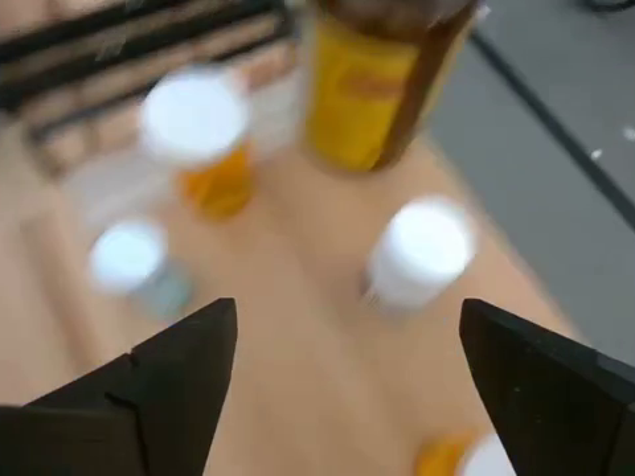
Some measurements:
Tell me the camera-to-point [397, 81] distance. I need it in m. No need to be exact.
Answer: 0.17
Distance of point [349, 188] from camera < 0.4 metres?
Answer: yep
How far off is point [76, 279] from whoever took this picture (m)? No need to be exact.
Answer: 0.37
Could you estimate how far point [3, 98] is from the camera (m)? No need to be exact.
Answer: 0.41
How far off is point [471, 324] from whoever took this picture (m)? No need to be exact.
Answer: 0.10
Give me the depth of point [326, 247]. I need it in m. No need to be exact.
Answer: 0.23
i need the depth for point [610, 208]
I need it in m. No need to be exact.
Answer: 1.40
